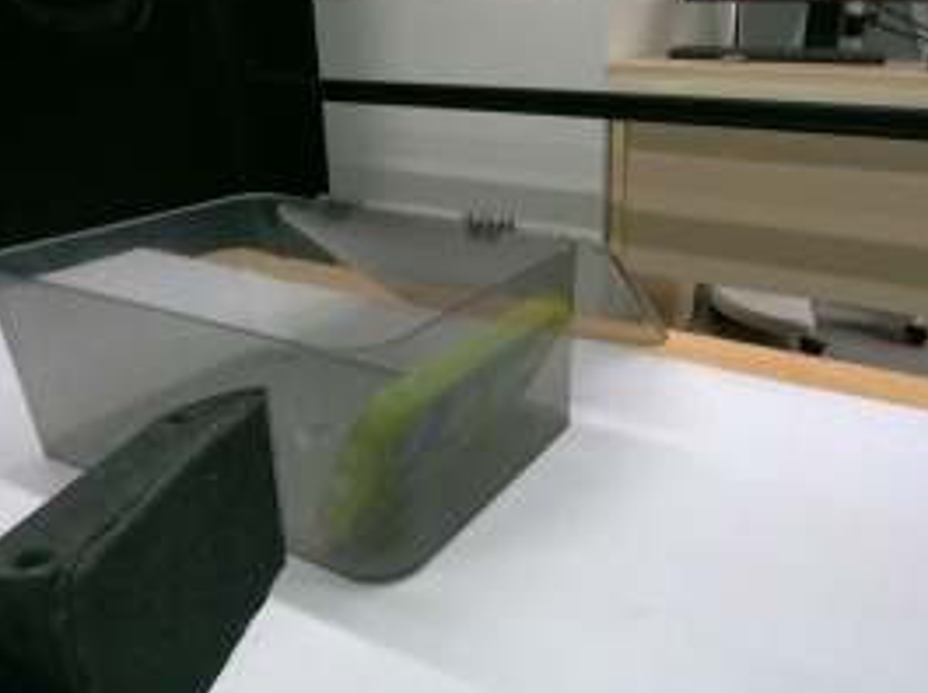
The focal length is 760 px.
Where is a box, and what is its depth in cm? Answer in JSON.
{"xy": [281, 351], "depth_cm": 25.9}
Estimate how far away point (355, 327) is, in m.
0.482
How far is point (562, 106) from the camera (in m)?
1.202
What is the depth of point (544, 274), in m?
0.337
